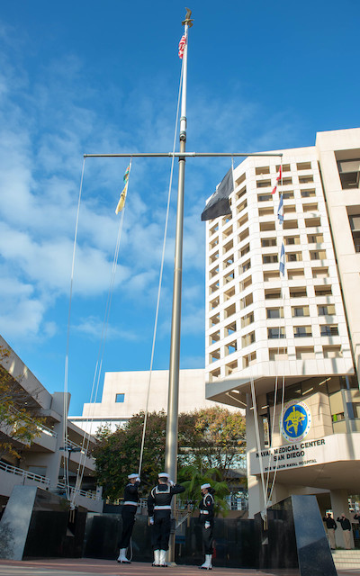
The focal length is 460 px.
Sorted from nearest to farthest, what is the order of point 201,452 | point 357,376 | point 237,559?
point 237,559 < point 357,376 < point 201,452

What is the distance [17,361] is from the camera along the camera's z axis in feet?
93.4

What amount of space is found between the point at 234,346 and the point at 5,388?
2080 centimetres

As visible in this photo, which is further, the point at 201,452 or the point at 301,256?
the point at 201,452

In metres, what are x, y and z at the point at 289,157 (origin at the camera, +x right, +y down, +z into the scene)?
(9.12, -10.85, 38.03)

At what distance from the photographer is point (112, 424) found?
190 feet

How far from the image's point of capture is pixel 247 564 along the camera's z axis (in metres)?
12.8

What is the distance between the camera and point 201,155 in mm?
14844

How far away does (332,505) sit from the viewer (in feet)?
111

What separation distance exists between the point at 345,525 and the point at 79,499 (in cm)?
1978

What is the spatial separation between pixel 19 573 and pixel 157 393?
55.9 meters

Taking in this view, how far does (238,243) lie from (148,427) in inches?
646

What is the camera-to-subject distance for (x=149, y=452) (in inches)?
1328

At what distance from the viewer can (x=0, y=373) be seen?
21.3 meters

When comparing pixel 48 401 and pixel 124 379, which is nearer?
pixel 48 401

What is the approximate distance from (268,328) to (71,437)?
2386cm

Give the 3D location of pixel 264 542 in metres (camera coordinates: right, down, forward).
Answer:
(1.86, 5.61, 10.05)

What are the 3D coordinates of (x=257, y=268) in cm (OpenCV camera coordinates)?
(582, -145, 3409)

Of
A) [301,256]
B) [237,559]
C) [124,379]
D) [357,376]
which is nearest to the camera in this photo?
[237,559]

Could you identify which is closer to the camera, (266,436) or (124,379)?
(266,436)

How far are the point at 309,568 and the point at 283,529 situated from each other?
168 cm

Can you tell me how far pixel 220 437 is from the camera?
4172cm

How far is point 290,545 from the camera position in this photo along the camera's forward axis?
24.4 feet
